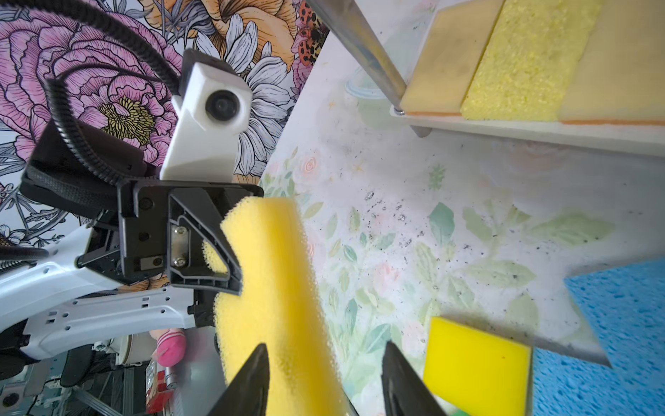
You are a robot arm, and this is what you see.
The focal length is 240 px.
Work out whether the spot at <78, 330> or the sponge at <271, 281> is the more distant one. That would be the spot at <78, 330>.
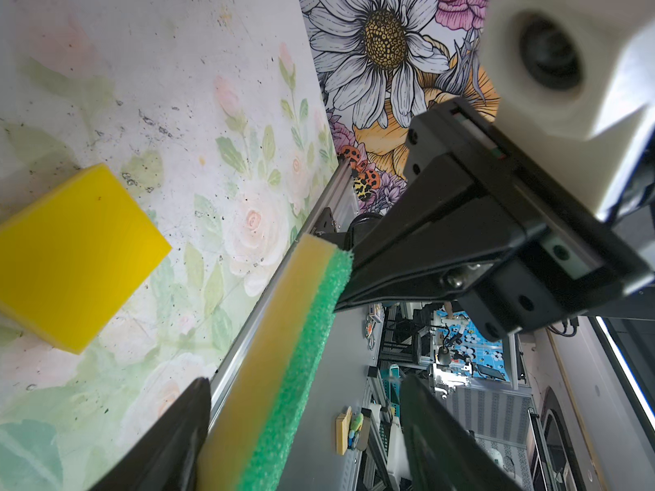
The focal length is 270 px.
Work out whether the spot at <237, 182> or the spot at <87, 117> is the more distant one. That would be the spot at <237, 182>.
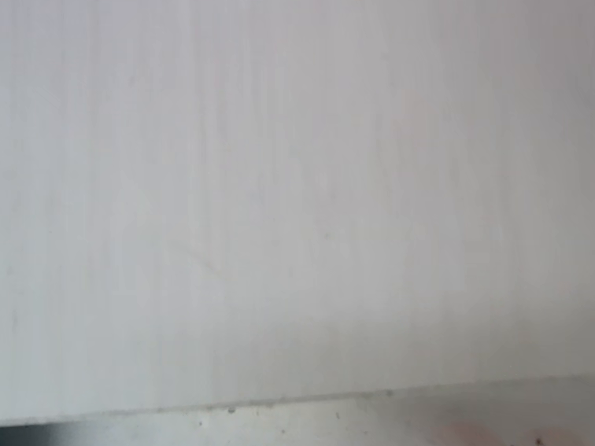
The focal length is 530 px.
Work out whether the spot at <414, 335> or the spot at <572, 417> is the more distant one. That would be the spot at <572, 417>.
